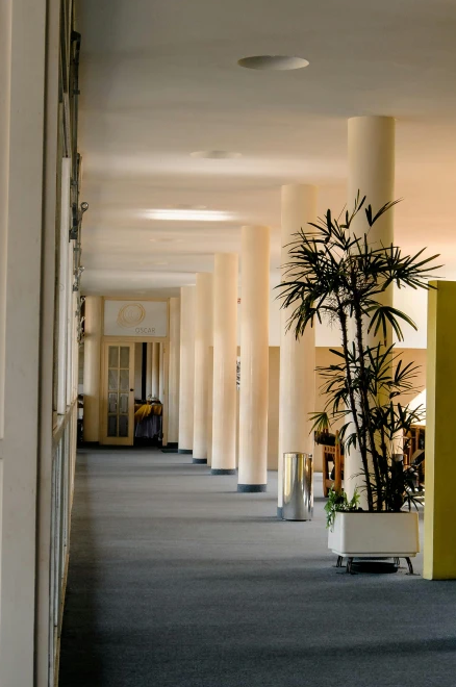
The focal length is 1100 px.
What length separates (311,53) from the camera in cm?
704

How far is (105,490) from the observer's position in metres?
13.7

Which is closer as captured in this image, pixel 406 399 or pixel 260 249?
pixel 260 249

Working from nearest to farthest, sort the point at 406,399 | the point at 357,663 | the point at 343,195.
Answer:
1. the point at 357,663
2. the point at 343,195
3. the point at 406,399

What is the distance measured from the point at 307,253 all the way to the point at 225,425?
9666mm

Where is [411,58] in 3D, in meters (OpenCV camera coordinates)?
(1.19, -1.84, 7.12)

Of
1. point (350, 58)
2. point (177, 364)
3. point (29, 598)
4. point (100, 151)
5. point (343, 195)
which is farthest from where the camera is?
point (177, 364)

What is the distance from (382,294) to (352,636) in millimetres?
3284

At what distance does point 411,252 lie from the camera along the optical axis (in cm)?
1751

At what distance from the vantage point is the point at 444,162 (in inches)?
407

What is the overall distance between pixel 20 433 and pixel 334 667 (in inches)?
114

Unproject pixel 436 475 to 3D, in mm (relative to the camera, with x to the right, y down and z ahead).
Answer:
(1448, 914, 7631)

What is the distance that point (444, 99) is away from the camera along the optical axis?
26.4ft

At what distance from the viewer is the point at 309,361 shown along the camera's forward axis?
11.1 m

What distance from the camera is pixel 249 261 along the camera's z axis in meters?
13.7

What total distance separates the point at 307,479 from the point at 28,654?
28.4ft

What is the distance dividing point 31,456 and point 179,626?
3498 millimetres

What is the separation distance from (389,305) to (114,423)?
17200mm

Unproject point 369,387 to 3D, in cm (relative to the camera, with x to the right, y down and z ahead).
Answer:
(97, 30, 753)

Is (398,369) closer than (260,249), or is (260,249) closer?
(398,369)

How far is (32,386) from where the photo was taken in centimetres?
250

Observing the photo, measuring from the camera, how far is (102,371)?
25.0 meters

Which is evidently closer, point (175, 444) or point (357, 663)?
point (357, 663)
